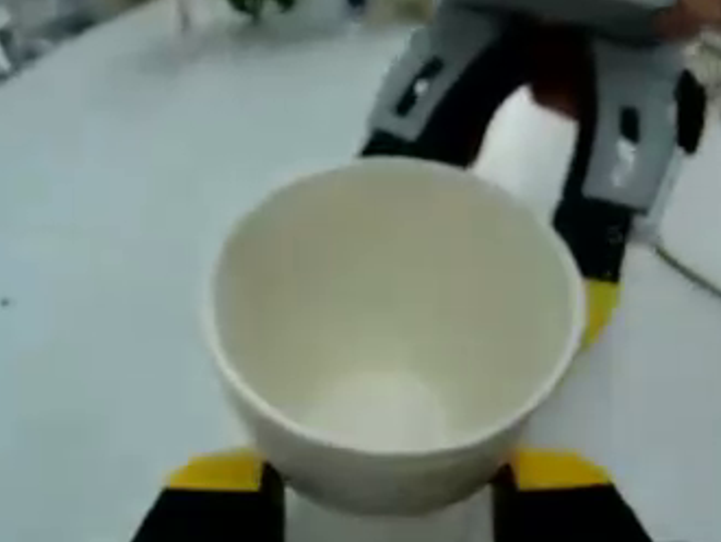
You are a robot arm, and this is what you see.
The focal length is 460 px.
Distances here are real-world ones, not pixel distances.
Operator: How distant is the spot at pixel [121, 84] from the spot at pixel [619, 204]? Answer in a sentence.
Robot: Measured in 3D, the distance from the spot at pixel [619, 204] to the spot at pixel [121, 84] is 629 mm.
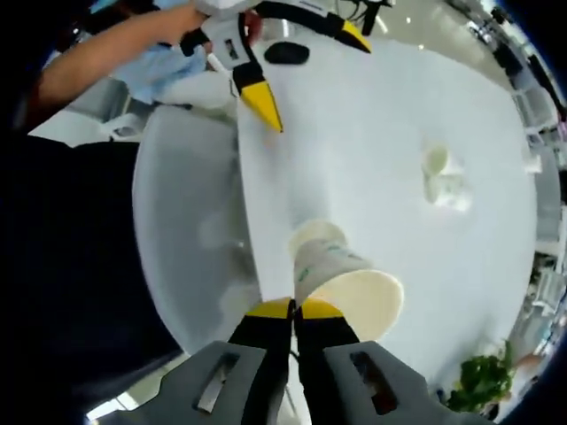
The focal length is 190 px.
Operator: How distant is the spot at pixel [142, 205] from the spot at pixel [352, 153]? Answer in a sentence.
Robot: Measured in 3D, the distance from the spot at pixel [352, 153] to the spot at pixel [142, 205] is 344 mm.
